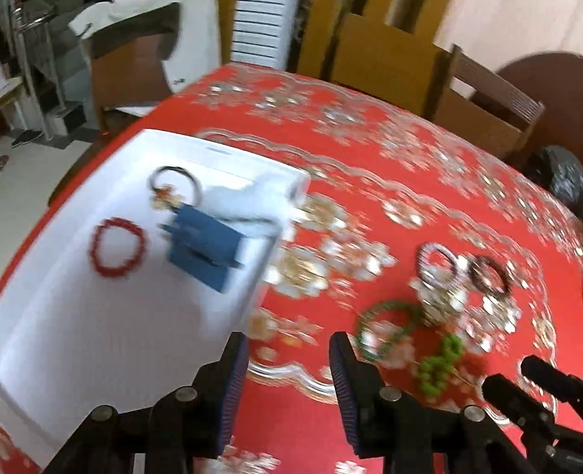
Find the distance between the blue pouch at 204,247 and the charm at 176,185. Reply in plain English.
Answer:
Measured point to point, the blue pouch at 204,247 and the charm at 176,185 are 13.0 centimeters apart.
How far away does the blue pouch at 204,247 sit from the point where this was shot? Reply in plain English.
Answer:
The camera is separated from the blue pouch at 204,247 by 19.6 centimeters.
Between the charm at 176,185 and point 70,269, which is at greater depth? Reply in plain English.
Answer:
Out of the charm at 176,185 and point 70,269, the one further from the camera is the charm at 176,185.
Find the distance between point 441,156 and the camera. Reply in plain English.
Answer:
Seen from the camera, point 441,156 lies at a depth of 44.5 centimeters.
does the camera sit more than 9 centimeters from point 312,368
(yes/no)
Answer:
yes
